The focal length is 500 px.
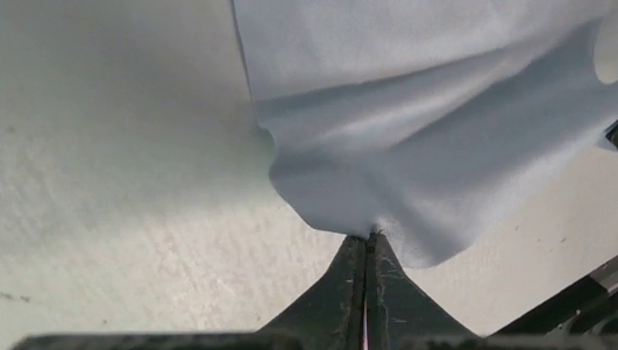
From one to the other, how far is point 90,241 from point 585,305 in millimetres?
325

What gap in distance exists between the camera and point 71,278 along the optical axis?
0.457 feet

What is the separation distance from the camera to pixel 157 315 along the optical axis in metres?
0.160

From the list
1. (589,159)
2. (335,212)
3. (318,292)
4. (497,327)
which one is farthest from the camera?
(497,327)

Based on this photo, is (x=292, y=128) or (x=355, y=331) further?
(x=292, y=128)

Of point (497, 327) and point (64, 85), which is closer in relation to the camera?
point (64, 85)

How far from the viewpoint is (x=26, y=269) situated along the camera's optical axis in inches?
5.20

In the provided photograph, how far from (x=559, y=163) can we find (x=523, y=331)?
176 mm

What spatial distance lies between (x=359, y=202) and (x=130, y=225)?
6.7 cm

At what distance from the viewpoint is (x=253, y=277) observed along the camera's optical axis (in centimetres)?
16.9

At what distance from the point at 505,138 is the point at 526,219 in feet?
0.252

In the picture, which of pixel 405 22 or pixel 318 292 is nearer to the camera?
pixel 318 292

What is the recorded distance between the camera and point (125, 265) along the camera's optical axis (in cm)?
14.5

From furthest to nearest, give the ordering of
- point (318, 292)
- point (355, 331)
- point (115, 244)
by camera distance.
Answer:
1. point (115, 244)
2. point (318, 292)
3. point (355, 331)

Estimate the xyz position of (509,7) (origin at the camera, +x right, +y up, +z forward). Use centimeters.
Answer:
(6.4, 5.3, 15.3)

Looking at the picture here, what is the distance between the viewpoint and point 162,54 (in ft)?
0.386

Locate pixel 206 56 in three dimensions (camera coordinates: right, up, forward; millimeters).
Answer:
(-24, 28, 122)

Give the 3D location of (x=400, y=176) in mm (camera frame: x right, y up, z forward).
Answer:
(31, 0, 164)

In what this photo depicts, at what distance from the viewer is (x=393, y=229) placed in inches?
6.31

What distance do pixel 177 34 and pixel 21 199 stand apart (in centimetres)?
5.2

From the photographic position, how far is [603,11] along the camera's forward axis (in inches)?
6.89

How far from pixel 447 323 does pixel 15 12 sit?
98 mm

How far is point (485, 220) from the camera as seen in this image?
0.174 meters
